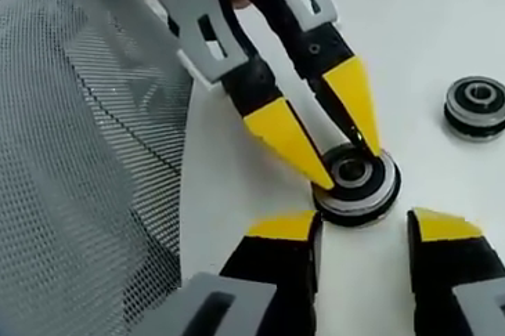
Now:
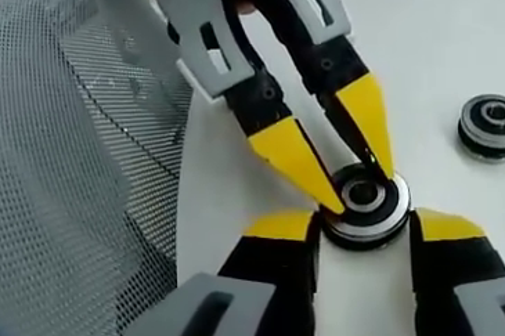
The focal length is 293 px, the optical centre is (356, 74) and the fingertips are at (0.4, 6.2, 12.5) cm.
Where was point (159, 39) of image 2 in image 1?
[160, 36]
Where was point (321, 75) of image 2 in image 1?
[309, 58]
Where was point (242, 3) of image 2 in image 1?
out of view
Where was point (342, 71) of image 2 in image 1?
[329, 54]
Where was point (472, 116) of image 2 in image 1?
[457, 97]
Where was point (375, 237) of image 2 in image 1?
[364, 211]
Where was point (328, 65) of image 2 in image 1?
[316, 49]
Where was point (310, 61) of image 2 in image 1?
[299, 47]
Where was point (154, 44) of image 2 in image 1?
[155, 42]
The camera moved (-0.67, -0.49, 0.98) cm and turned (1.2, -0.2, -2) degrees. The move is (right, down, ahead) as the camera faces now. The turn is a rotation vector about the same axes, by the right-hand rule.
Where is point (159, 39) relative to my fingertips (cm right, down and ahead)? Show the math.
Same point in image 1: (160, 36)
Lens distortion: too large to triangulate
Estimated depth: about 25.7 cm
Right of the camera: about -20.7 cm
Down from the camera: about -3.7 cm
Offset = (right, down, depth) - fingertips = (-20.7, -3.7, 25.7) - (0.4, 6.2, 12.5) = (-21.1, -9.9, 13.2) cm
Is that point where the fingertips would close? no
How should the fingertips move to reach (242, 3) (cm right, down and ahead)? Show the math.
Same point in image 1: out of view, so can't triangulate
Estimated depth: about 15.8 cm
Right of the camera: about -6.6 cm
Down from the camera: about -4.1 cm
Offset = (right, down, depth) - fingertips = (-6.6, -4.1, 15.8) - (0.4, 6.2, 12.5) = (-7.0, -10.3, 3.3) cm
Is that point where the fingertips would close? no
